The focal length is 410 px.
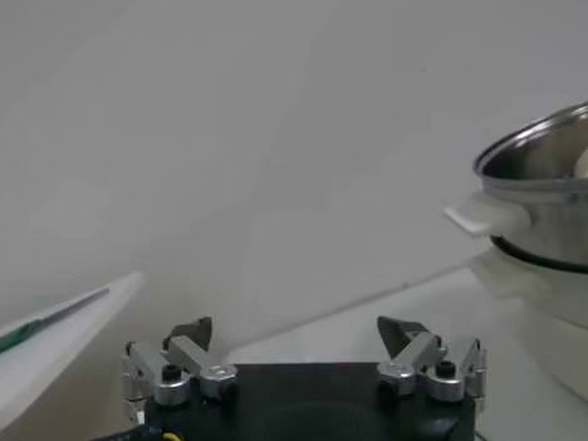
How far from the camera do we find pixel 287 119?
2.109 feet

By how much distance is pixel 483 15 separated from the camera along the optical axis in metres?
0.614

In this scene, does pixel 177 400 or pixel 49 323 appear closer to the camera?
pixel 177 400

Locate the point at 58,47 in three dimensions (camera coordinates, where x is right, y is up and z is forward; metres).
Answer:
(-0.356, 0.261, 0.605)

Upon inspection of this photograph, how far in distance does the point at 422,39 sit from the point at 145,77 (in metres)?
0.420

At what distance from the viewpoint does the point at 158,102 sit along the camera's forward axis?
631mm

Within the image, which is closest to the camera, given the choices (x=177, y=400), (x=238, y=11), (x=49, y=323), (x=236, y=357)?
(x=177, y=400)

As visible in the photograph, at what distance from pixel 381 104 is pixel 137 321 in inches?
21.77

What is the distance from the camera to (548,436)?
0.353 metres

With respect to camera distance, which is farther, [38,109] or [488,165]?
[38,109]

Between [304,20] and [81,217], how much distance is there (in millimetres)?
474

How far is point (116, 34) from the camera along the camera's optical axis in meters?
0.605

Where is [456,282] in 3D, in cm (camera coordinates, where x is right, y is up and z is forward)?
(25.3, -9.6, 65.5)

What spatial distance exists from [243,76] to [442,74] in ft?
0.987

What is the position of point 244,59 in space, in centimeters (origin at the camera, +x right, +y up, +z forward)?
(-7.6, 24.1, 62.0)

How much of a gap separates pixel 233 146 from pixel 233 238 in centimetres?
15.1

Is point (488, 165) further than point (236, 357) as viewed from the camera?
No

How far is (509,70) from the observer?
2.077ft

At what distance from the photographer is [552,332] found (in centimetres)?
36.7

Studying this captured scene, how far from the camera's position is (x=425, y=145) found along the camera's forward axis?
0.657 metres

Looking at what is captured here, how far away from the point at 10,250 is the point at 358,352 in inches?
23.65

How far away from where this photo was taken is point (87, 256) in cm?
68.8

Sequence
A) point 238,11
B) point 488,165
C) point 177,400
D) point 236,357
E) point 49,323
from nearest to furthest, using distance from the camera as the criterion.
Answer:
point 177,400 → point 488,165 → point 49,323 → point 238,11 → point 236,357
